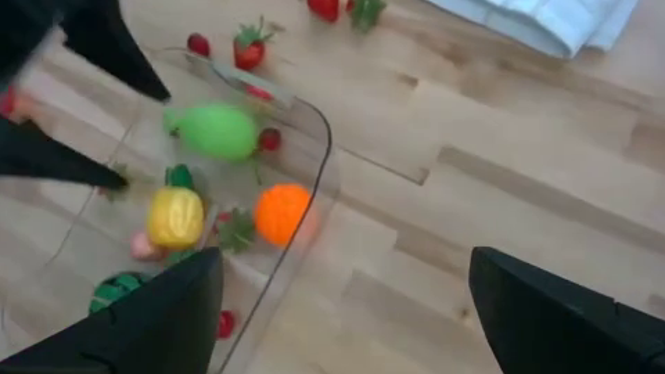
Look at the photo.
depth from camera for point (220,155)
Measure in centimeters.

37.4

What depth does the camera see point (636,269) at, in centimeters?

34.5

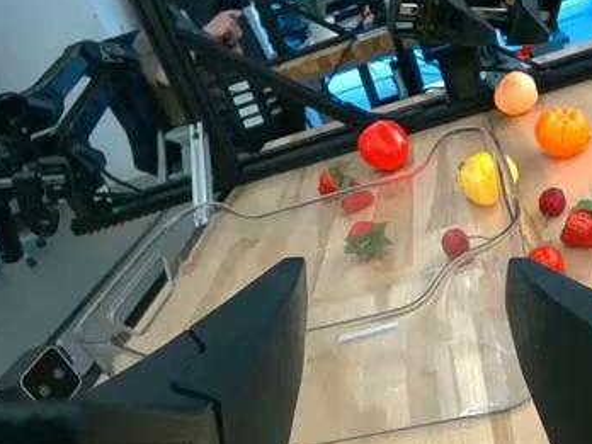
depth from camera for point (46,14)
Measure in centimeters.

366.2

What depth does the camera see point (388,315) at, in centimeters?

39.9

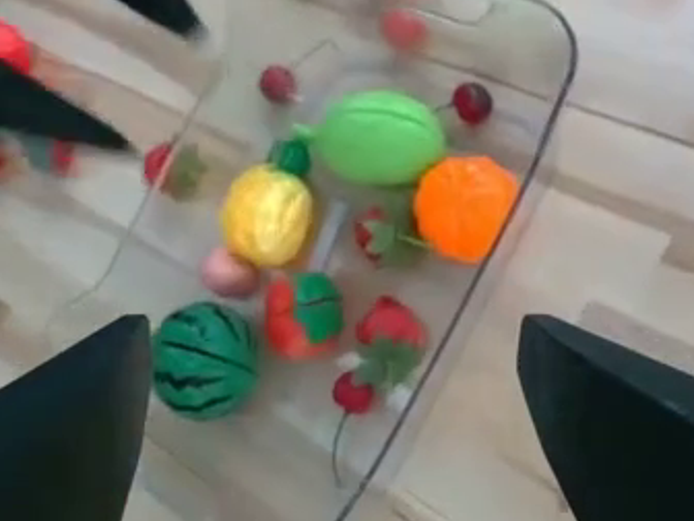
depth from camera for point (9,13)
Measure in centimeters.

51.7

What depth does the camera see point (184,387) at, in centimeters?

33.6

